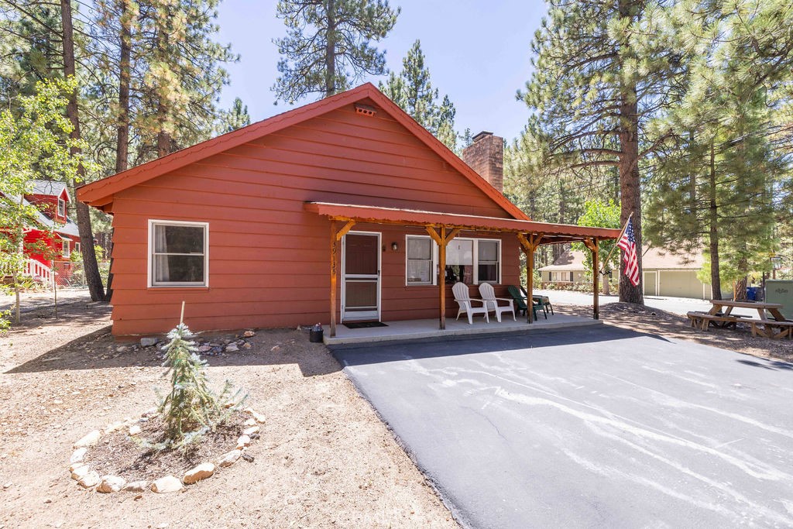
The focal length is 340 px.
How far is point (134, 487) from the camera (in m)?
2.133
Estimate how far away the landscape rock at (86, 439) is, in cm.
264.8
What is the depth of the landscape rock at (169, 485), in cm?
213.7
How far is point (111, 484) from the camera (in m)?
2.146
